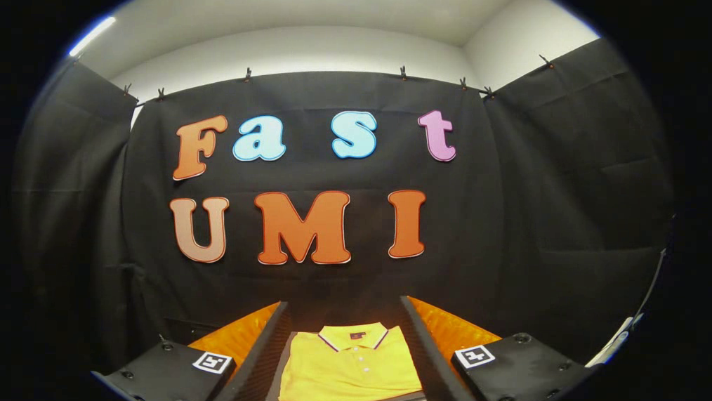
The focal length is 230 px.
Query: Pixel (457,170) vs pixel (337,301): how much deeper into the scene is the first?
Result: Roughly 14.7 centimeters.
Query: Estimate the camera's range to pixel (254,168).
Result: 87.9 centimeters or so.
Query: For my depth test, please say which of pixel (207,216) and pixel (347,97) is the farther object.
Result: pixel (347,97)
